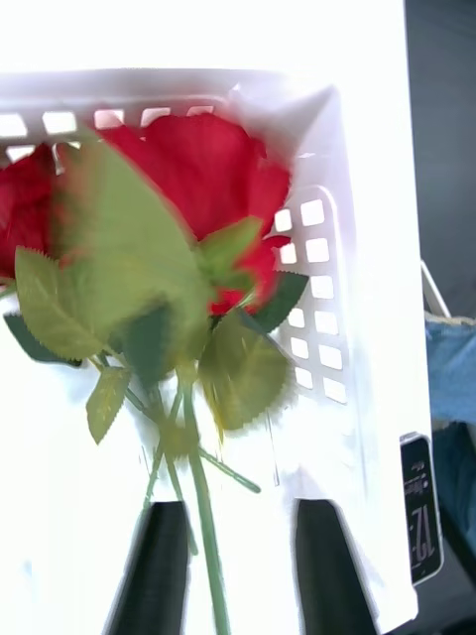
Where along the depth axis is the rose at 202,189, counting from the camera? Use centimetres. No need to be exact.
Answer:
22 cm or so.
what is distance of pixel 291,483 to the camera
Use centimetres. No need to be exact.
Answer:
34 cm, roughly.
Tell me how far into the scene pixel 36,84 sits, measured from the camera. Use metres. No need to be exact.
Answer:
The camera is 0.17 m from pixel 36,84.
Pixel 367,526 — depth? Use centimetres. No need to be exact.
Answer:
That's 27 cm.
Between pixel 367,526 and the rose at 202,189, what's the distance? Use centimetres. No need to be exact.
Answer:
Roughly 25 cm in a straight line.
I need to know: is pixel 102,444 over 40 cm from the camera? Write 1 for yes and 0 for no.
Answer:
0
